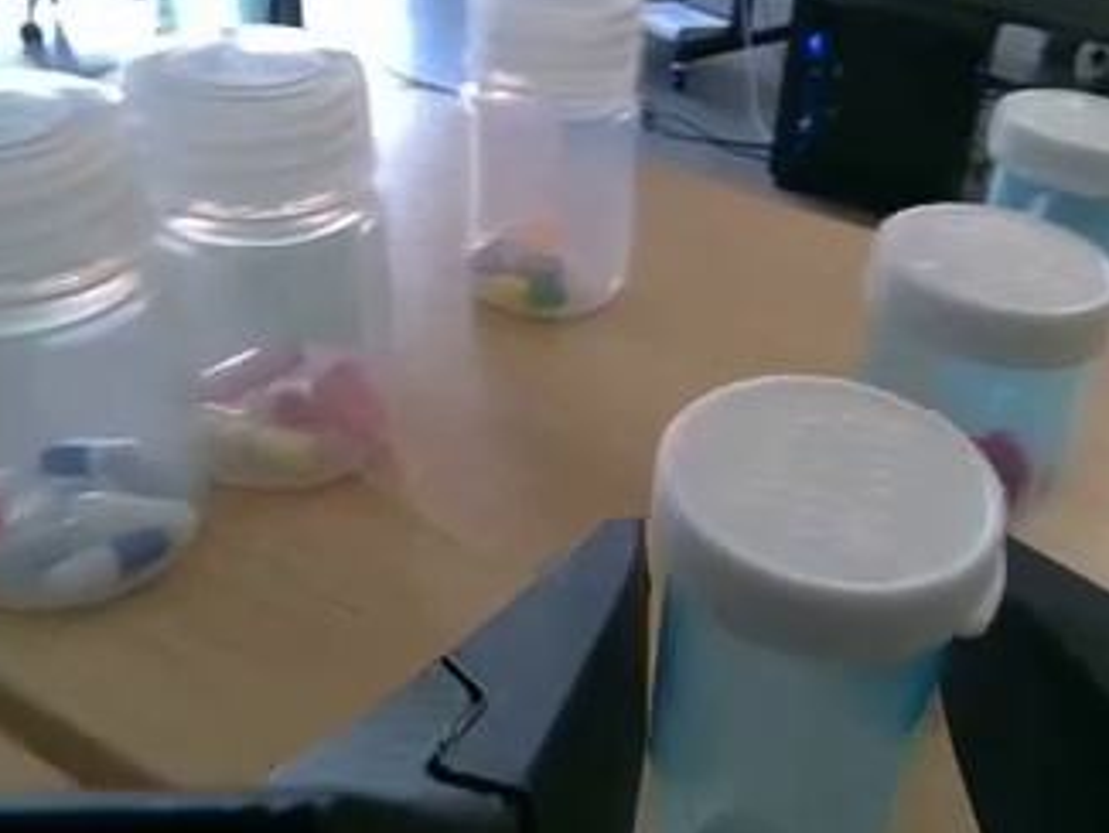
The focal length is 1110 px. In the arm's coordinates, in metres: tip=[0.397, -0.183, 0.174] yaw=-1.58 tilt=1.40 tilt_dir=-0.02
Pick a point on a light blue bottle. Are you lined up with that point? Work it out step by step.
Light blue bottle: at (820, 650)
Where the gripper would land if it went straight down: (806, 559)
Offset right in the picture ≈ -0.003 m
Offset up in the picture ≈ -0.028 m
Picture right, in the arm's axes = (cos(yaw), sin(yaw)) = (cos(-1.58), sin(-1.58)) = (-0.009, -1.000)
Picture up, in the arm's axes = (-sin(yaw), cos(yaw)) = (1.000, -0.009)
Move = offset right · picture right + offset up · picture up = -0.003 · (-0.009, -1.000) + (-0.028) · (1.000, -0.009) = (-0.028, 0.003) m
Target = tip + move = (0.397, -0.183) + (-0.028, 0.003) = (0.369, -0.180) m
Distance to move = √((-0.028)² + 0.003²) = 0.028 m
Lined up (within 0.02 m)? 0.028 ≥ 0.02, so no
